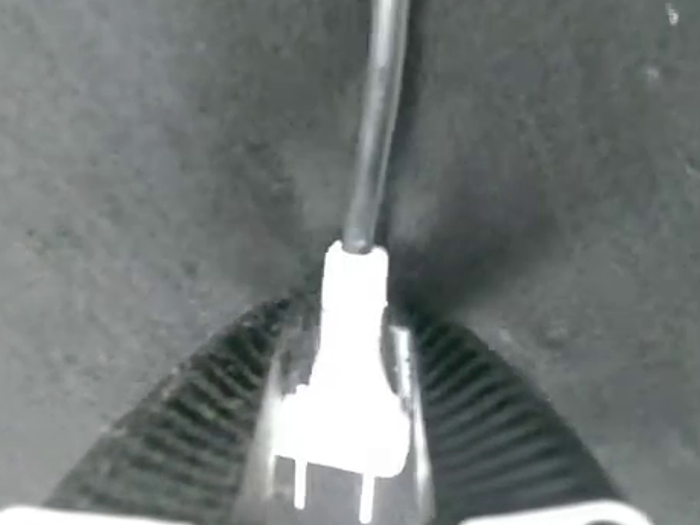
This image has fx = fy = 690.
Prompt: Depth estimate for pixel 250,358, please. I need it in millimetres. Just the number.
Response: 107

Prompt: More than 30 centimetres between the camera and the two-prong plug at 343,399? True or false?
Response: false

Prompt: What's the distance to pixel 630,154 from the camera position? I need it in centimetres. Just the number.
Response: 10.2

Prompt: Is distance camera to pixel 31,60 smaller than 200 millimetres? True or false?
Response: true

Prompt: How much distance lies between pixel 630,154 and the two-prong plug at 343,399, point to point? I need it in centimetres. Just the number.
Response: 6.2

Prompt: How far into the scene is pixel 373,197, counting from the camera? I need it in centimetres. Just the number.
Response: 10.6

